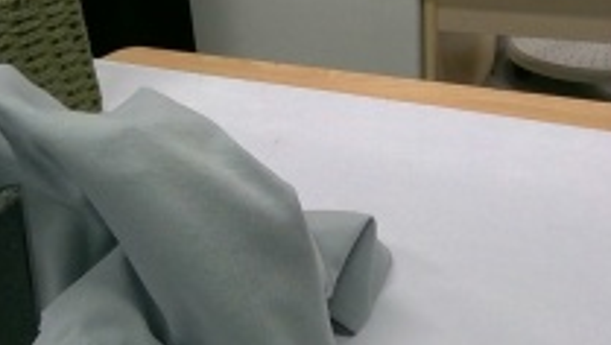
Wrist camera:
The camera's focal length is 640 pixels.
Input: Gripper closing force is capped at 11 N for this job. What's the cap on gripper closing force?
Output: The closing force is capped at 11 N.
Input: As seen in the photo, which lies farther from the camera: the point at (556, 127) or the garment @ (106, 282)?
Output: The point at (556, 127)
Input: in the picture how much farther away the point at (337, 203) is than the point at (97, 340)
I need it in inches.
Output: Approx. 7.8 in
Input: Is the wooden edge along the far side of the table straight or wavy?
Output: Mostly straight
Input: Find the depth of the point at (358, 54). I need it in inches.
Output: Approx. 66.8 in
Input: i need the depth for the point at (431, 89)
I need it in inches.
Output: Approx. 23.1 in
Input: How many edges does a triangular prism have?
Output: A triangular prism has nine edges.
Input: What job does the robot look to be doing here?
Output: It looks like some kind of cloth handling at a table, but the exact task isn't clear.
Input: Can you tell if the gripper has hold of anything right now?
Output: No gripper fingers are clearly visible, so I can't tell whether it's holding anything.
